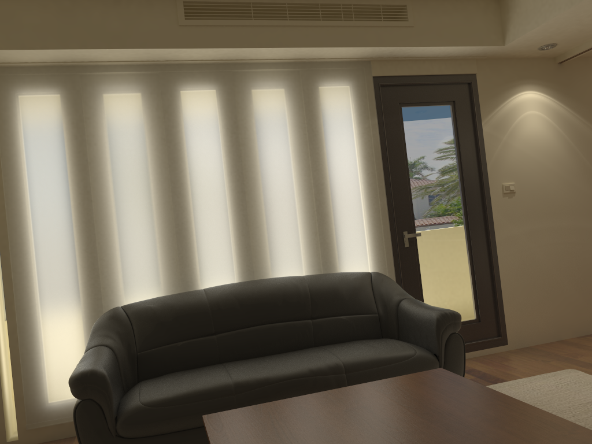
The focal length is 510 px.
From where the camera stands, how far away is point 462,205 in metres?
4.52

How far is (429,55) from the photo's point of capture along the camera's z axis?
4336 mm

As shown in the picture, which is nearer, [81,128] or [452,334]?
[452,334]

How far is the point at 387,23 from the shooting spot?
4.01 meters

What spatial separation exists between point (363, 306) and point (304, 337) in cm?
49

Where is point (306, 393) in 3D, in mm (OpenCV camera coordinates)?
(61, 976, 2908)

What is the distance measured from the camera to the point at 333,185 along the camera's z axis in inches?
163

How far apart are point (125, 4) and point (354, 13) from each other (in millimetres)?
1679

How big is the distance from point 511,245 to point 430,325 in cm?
178

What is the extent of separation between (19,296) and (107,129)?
1300mm

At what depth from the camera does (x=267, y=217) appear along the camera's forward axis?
397cm

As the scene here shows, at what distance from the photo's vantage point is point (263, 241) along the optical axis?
3.96 metres

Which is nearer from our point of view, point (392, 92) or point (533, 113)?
point (392, 92)

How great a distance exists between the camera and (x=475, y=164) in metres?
4.54

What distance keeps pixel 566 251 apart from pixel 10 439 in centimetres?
477

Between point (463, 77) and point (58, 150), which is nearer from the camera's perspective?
point (58, 150)

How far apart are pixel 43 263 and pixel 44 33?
5.04 ft

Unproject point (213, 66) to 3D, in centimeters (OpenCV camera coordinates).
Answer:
(-63, -119, 392)

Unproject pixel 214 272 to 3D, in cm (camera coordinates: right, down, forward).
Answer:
(-61, 38, 384)

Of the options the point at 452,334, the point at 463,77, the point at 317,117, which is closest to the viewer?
the point at 452,334

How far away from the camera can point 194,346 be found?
11.0ft

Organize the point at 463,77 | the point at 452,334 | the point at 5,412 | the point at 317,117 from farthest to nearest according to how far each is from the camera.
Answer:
the point at 463,77 → the point at 317,117 → the point at 5,412 → the point at 452,334

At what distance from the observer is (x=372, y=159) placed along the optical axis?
4234 millimetres
